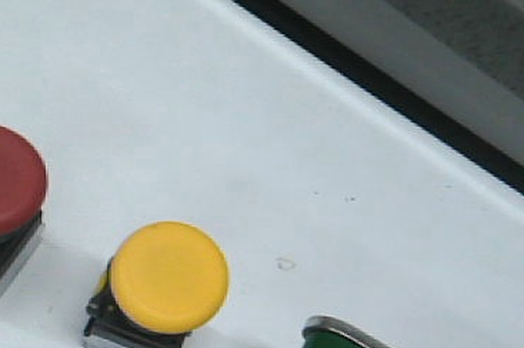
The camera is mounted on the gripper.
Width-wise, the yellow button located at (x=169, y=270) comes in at 38 mm.
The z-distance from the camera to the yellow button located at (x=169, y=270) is 230 mm.
